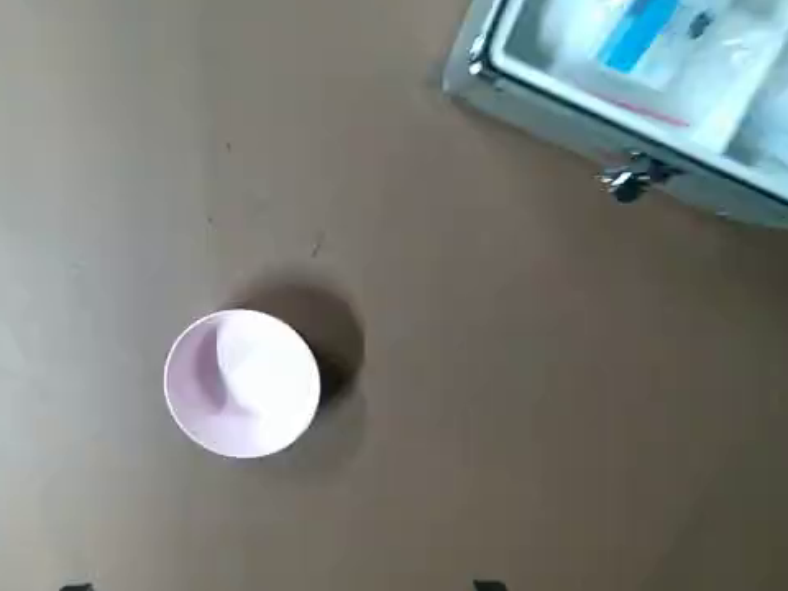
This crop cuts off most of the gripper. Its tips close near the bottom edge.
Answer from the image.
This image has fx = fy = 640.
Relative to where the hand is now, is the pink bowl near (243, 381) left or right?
Confirmed: left.
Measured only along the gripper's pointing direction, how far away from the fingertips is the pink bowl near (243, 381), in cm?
The pink bowl near (243, 381): 37.2 cm.
